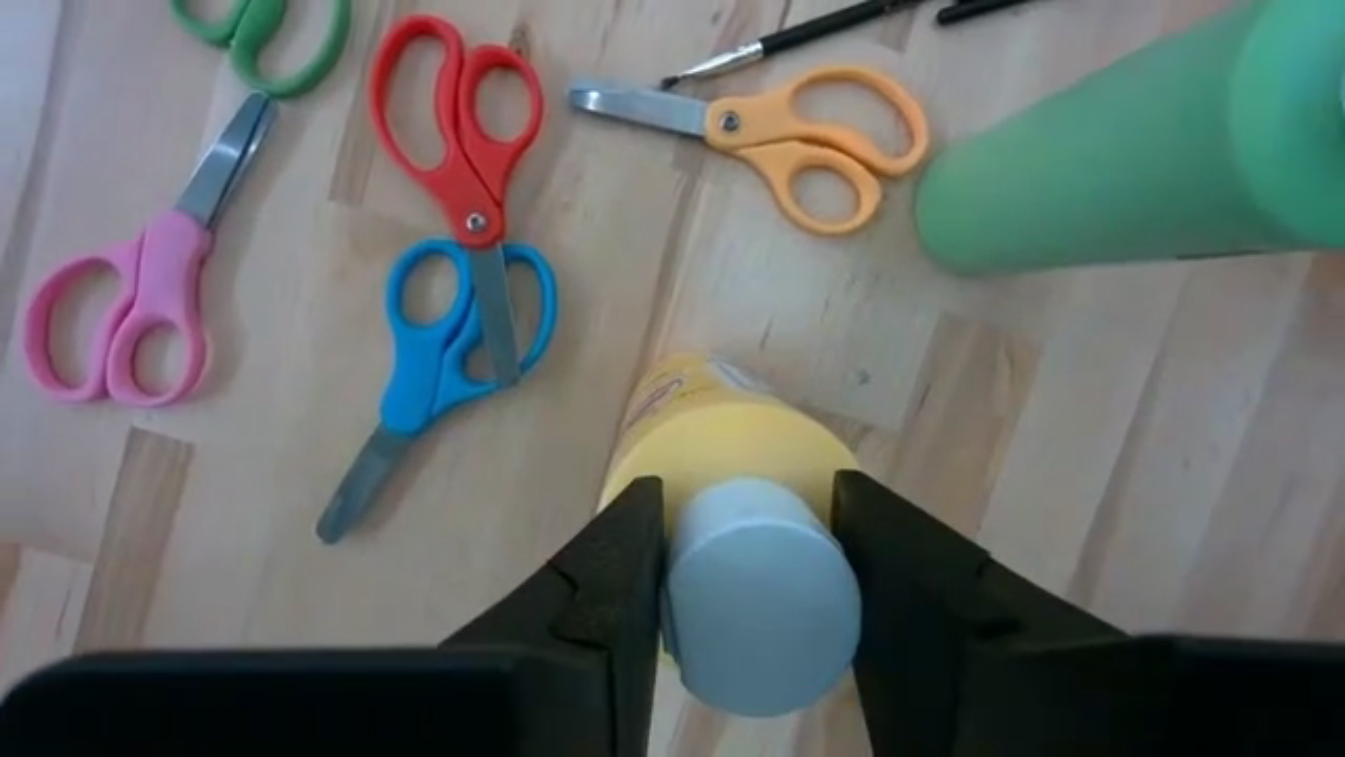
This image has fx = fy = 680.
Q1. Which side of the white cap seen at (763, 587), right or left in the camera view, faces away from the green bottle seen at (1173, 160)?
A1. Left

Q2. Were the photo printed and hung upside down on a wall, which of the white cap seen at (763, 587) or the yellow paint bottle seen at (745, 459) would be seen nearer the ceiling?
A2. The white cap

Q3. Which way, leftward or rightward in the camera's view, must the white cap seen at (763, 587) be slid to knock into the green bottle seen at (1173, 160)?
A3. Rightward

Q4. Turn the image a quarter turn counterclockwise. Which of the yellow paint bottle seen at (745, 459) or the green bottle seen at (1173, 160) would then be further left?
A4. The green bottle

